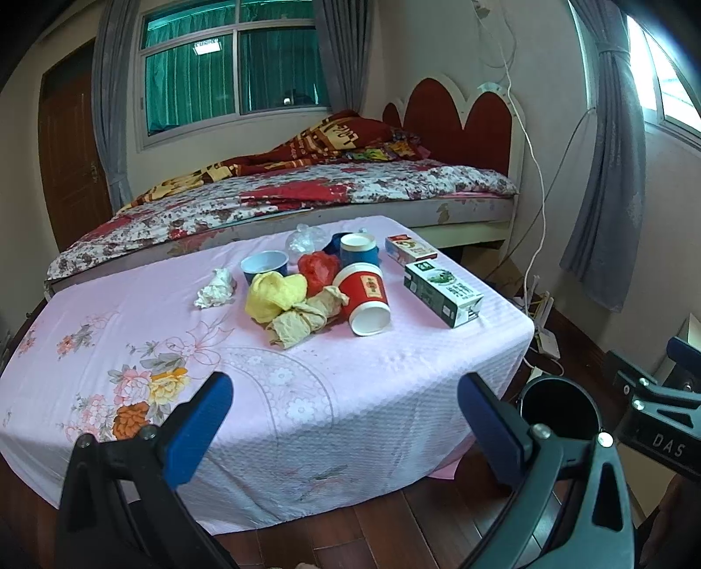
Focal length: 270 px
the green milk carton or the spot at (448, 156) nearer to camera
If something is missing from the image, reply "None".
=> green milk carton
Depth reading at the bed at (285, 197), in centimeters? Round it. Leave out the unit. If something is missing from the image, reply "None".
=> 71
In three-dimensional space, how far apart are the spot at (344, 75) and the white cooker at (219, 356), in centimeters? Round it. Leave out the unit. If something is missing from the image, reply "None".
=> None
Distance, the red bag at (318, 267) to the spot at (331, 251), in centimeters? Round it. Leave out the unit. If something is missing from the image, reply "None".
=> 9
